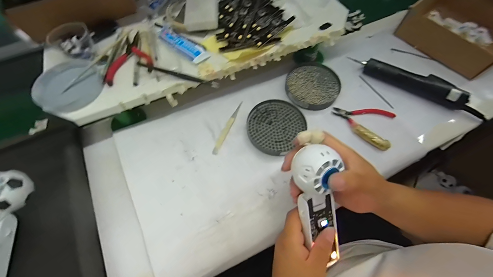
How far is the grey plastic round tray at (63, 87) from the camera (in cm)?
36.7
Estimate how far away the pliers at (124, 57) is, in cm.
39.2
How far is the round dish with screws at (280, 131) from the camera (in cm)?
42.6
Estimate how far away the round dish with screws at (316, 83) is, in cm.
46.7
